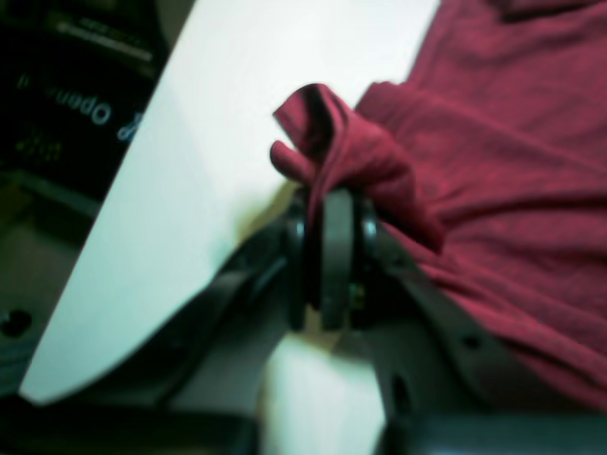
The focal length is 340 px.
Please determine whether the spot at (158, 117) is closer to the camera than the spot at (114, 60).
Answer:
Yes
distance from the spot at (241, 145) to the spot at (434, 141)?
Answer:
Around 4.3 in
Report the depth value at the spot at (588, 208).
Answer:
Around 6.4 in
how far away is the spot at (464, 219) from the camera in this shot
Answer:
Around 6.8 in
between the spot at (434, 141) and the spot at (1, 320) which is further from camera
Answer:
The spot at (1, 320)
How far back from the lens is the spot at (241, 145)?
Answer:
Around 8.1 in
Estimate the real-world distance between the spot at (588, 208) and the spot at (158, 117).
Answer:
Around 9.7 in
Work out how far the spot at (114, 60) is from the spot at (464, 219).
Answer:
Around 31.3 in
